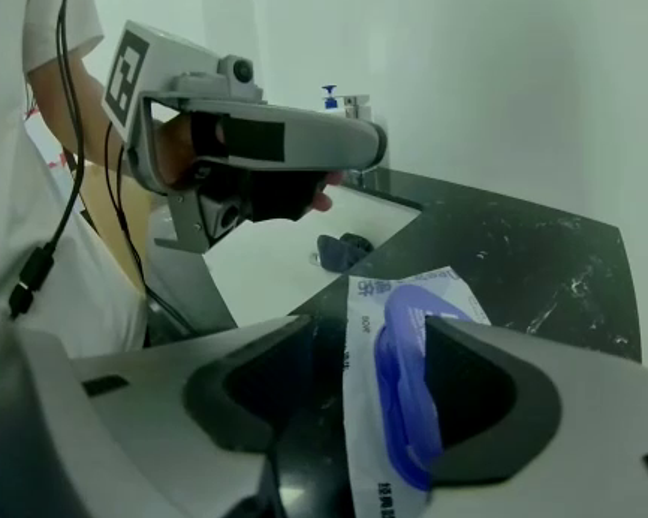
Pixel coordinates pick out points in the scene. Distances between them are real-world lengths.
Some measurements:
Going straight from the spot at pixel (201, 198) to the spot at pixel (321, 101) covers 59.3 cm.
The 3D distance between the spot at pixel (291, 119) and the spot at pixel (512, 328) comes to 21.6 cm.
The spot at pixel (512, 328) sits 14.6 cm from the camera.
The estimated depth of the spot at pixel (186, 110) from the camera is 10.3 cm.
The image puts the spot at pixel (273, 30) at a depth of 53.8 cm.
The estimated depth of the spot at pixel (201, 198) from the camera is 14.0 cm.
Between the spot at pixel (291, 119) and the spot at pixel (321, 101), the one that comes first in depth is the spot at pixel (291, 119).
